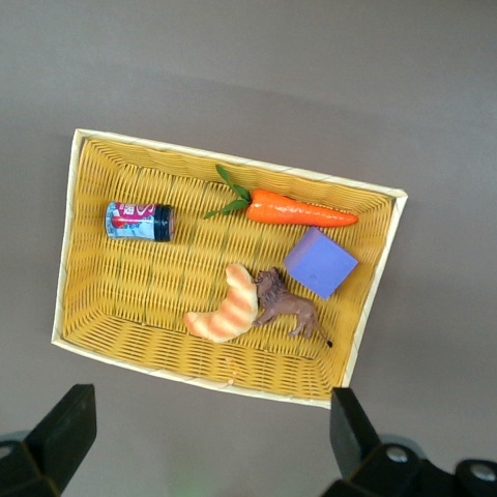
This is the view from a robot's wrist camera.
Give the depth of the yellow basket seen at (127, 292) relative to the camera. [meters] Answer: Approximately 0.561 m
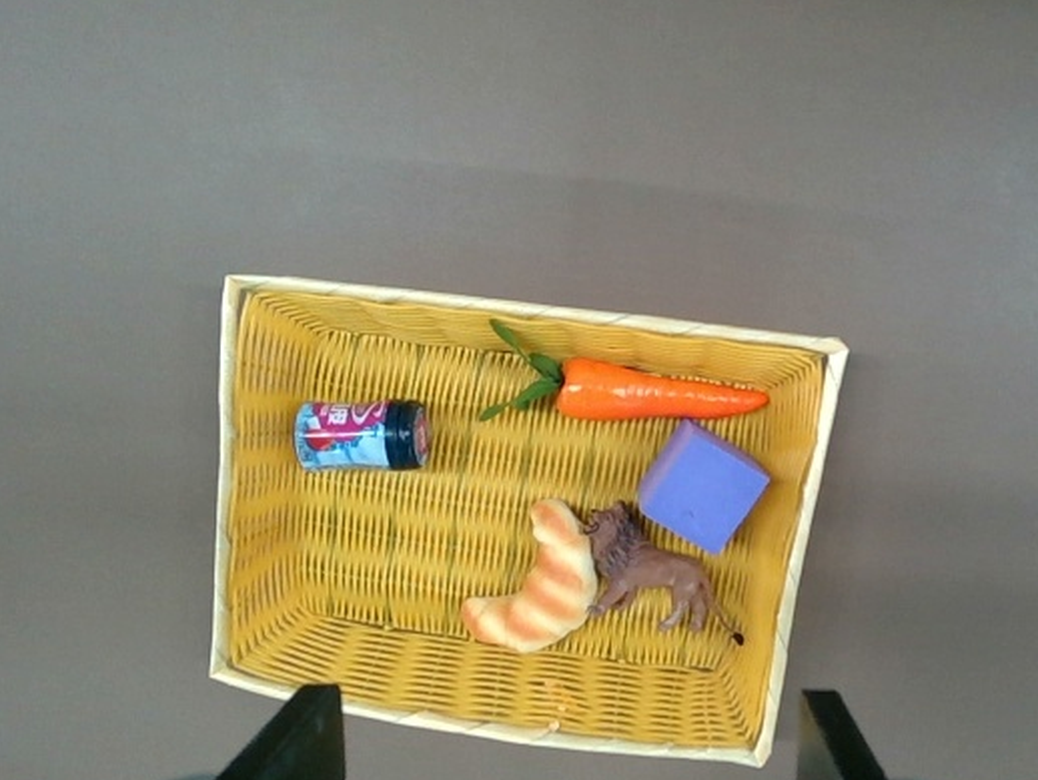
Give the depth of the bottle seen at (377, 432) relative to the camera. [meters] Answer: Approximately 0.503 m
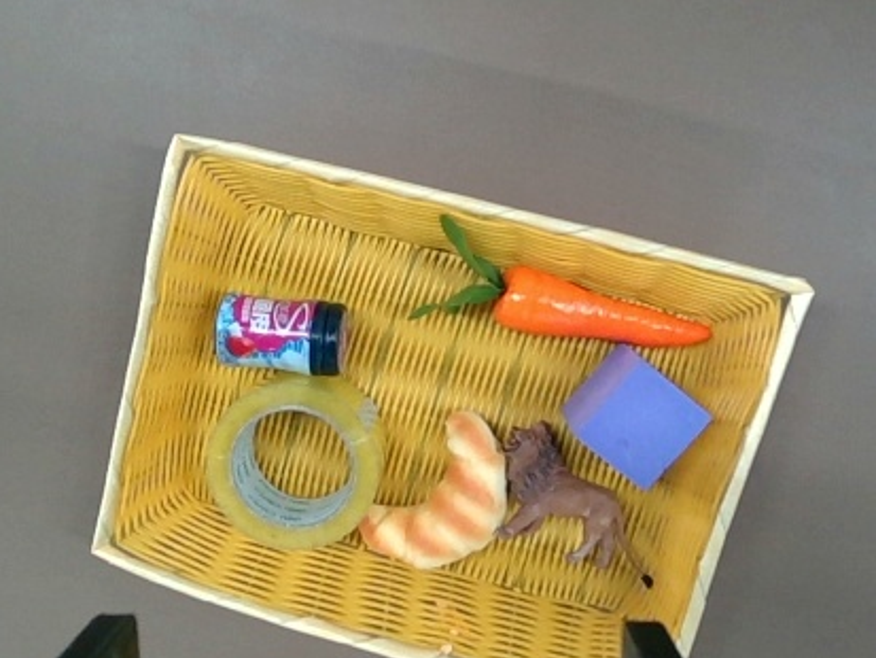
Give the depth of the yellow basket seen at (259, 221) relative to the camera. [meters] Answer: Approximately 0.547 m
